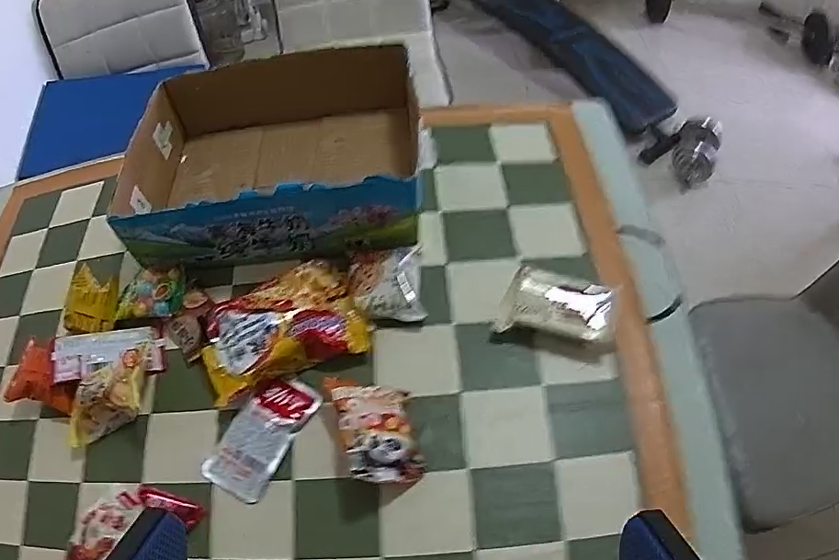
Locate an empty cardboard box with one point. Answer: column 277, row 165
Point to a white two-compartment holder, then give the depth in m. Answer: I don't see a white two-compartment holder.
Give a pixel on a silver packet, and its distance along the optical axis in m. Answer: column 553, row 307, 0.573 meters
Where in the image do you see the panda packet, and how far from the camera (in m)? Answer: column 379, row 436, 0.516 meters
